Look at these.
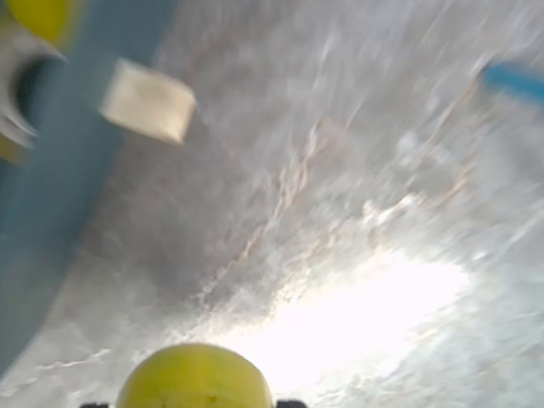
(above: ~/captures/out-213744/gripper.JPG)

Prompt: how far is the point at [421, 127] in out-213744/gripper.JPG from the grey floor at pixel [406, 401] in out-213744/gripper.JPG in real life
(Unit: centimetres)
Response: 9.4 cm

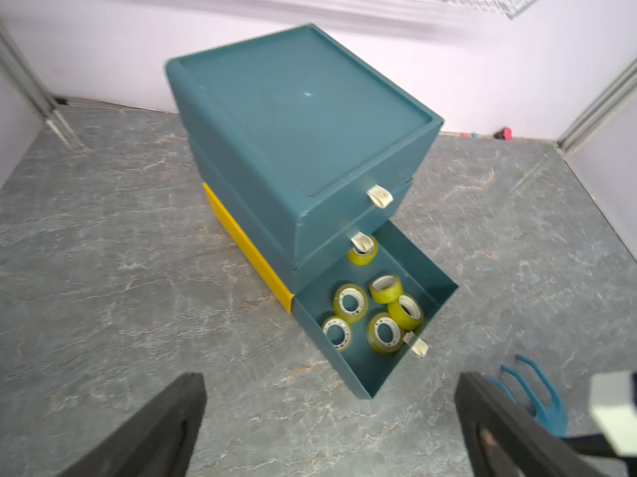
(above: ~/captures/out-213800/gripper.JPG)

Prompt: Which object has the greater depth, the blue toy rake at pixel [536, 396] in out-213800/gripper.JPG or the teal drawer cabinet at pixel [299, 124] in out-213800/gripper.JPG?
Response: The blue toy rake

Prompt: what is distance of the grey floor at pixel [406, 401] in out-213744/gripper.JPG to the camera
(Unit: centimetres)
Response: 16.3 cm

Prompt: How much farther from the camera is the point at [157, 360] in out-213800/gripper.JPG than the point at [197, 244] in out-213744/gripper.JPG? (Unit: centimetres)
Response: 18.7 cm

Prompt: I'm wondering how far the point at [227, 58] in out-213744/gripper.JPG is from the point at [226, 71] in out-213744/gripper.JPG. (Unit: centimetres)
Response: 0.4 cm

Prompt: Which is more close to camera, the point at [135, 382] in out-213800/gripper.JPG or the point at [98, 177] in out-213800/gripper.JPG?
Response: The point at [135, 382] in out-213800/gripper.JPG

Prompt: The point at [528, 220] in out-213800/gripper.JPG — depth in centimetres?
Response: 51.4 cm

